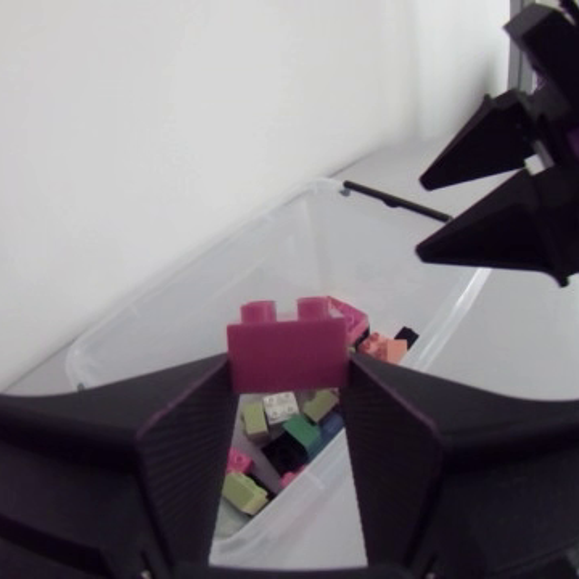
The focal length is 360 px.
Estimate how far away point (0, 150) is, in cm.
31.5
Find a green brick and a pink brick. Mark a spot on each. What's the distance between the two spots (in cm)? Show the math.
Green brick: at (242, 491), depth ~ 24.6 cm
Pink brick: at (288, 354), depth ~ 9.8 cm
Gap in the image plane ~ 16.0 cm
Depth gap = 24.6 - 9.8 = 14.8 cm
Distance = sqrt(gap in the image plane**2 + depth gap**2) = sqrt(16.0**2 + 14.8**2) = 21.8 cm
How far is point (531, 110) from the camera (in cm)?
17.5
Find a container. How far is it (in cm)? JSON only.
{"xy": [327, 246], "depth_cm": 37.8}
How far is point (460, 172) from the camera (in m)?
0.227
